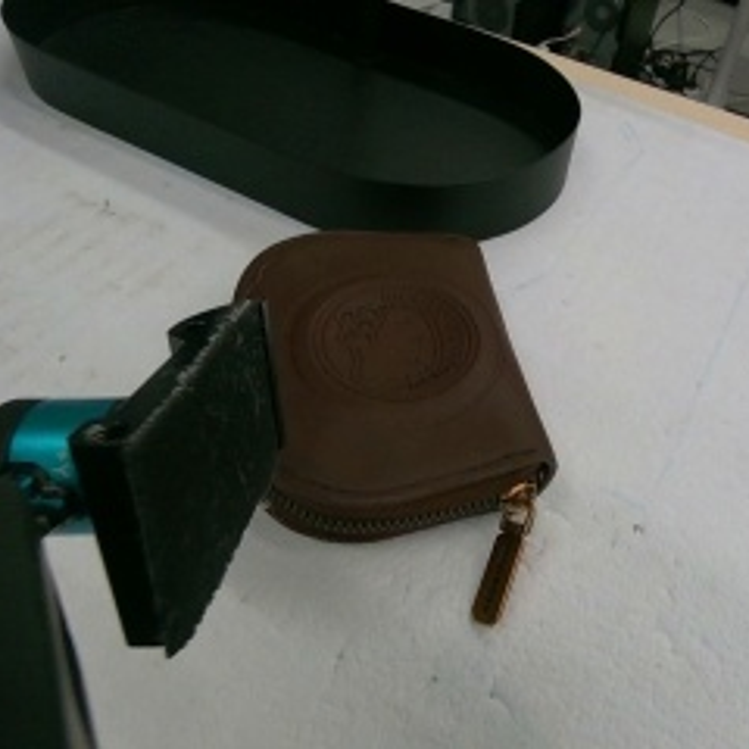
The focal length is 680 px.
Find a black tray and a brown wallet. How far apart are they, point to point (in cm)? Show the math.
Black tray: pixel (351, 107), depth: about 34.8 cm
Brown wallet: pixel (416, 444), depth: about 17.7 cm
Gap in the image plane: about 16.3 cm
Depth gap = 34.8 - 17.7 = 17.1 cm
Distance = sqrt(gap in the image plane^2 + depth gap^2) = sqrt(16.3^2 + 17.1^2) = 23.6 cm
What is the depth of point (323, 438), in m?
0.174
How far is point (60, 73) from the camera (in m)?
0.298
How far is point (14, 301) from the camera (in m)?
0.231
